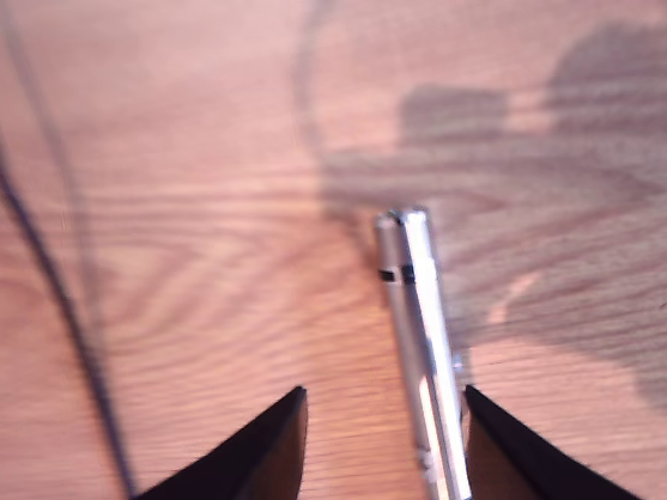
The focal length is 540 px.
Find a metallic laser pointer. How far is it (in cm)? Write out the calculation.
Position in the image: (404, 230)
Opposite edges: (408, 391), (455, 382)
Span in the image = √((455 − 408)² + (391 − 382)²) = 48 px
True span ≈ 1.4 cm
Distance = focal length × true span ÷ span in the image = 540 × 1.4 ÷ 48 = 15.8 cm
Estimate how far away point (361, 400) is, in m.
0.182
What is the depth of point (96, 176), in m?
0.192
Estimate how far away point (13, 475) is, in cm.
24.6
